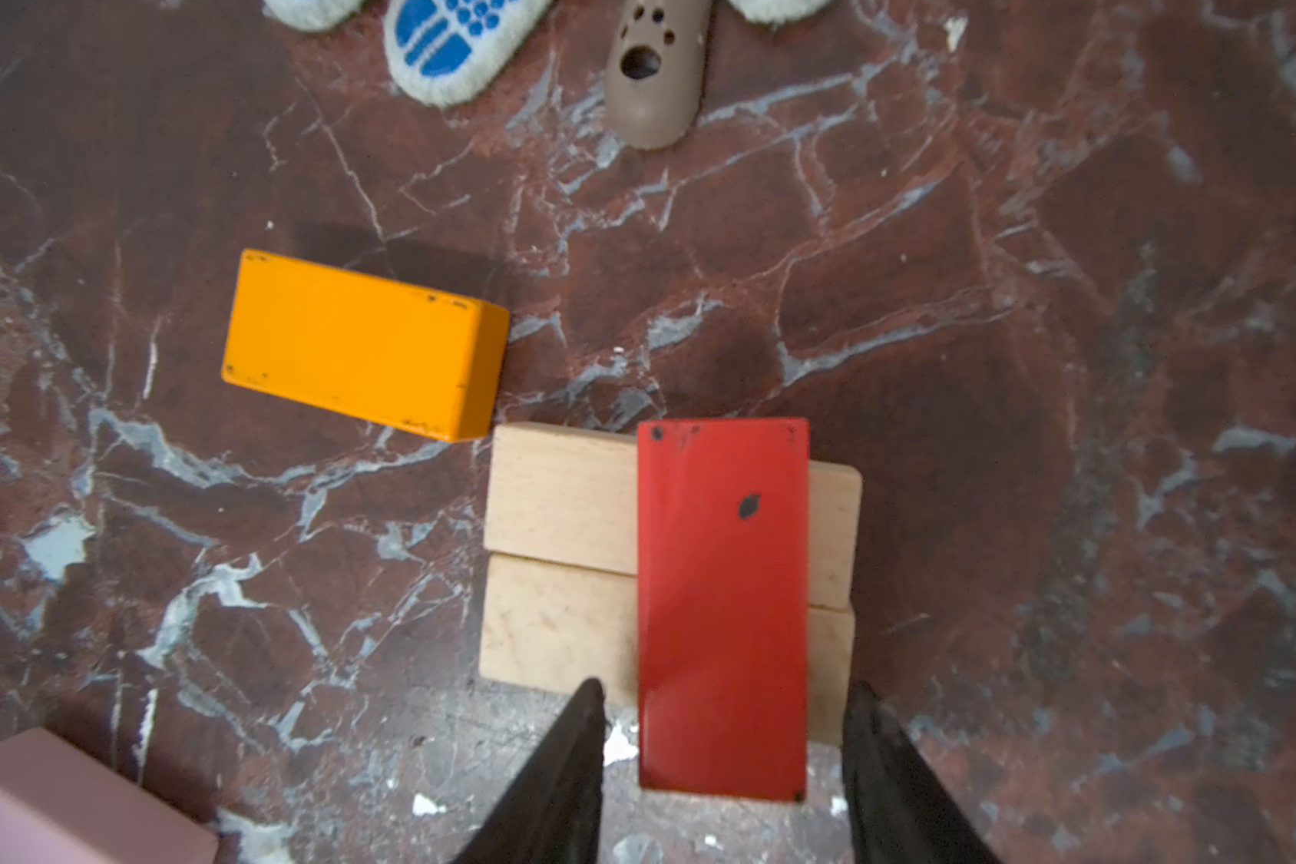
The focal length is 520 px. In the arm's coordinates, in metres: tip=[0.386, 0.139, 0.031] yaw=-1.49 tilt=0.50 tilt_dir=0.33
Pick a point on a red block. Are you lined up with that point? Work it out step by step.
Red block: at (722, 580)
Where the gripper would land: (713, 704)
Offset right in the picture: about 0.003 m
Offset up in the picture: about 0.023 m
Picture right, in the arm's axes = (cos(yaw), sin(yaw)) = (cos(-1.49), sin(-1.49)) = (0.081, -0.997)
Picture up, in the arm's axes = (-sin(yaw), cos(yaw)) = (0.997, 0.081)
Move = offset right * picture right + offset up * picture up = 0.003 * (0.081, -0.997) + 0.023 * (0.997, 0.081) = (0.023, -0.001) m
Goal = tip + move = (0.386, 0.139) + (0.023, -0.001) = (0.409, 0.138) m
Distance to move = sqrt(0.023^2 + (-0.001)^2) = 0.023 m
Lined up (within 0.02 m)? 0.023 >= 0.02, so no
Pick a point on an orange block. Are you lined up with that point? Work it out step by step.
Orange block: at (359, 346)
Where the gripper would land: (713, 704)
Offset right in the picture: about -0.077 m
Offset up in the picture: about 0.063 m
Picture right, in the arm's axes = (cos(yaw), sin(yaw)) = (cos(-1.49), sin(-1.49)) = (0.081, -0.997)
Picture up, in the arm's axes = (-sin(yaw), cos(yaw)) = (0.997, 0.081)
Move = offset right * picture right + offset up * picture up = -0.077 * (0.081, -0.997) + 0.063 * (0.997, 0.081) = (0.057, 0.082) m
Goal = tip + move = (0.386, 0.139) + (0.057, 0.082) = (0.443, 0.221) m
Distance to move = sqrt(0.057^2 + 0.082^2) = 0.100 m
Lined up (within 0.02 m)? 0.100 >= 0.02, so no
